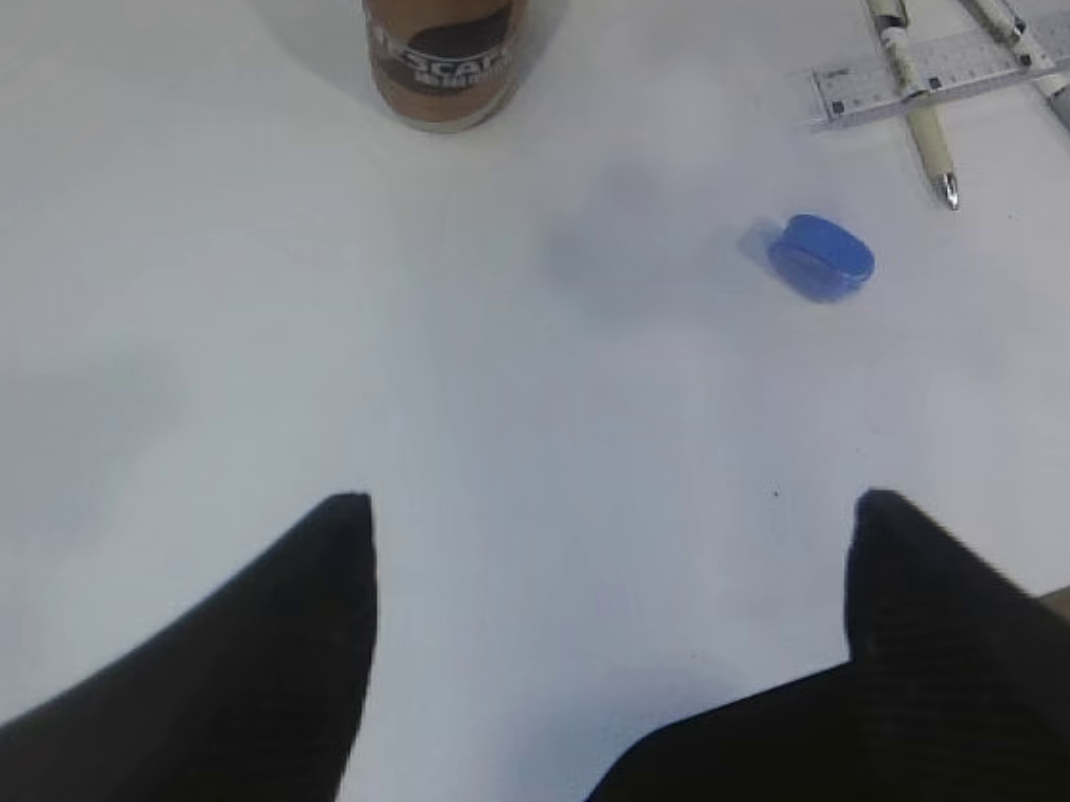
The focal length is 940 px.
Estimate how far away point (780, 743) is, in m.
0.364
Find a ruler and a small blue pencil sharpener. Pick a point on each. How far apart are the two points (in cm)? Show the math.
Ruler: pixel (963, 66), depth ≈ 44.1 cm
Small blue pencil sharpener: pixel (818, 257), depth ≈ 37.6 cm
Difference in the image plane ≈ 12.4 cm
Depth difference = 44.1 - 37.6 = 6.5 cm
Distance = √(difference in the image plane² + depth difference²) = √(12.4² + 6.5²) = 14.0 cm
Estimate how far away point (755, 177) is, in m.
0.416
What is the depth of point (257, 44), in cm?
39.1
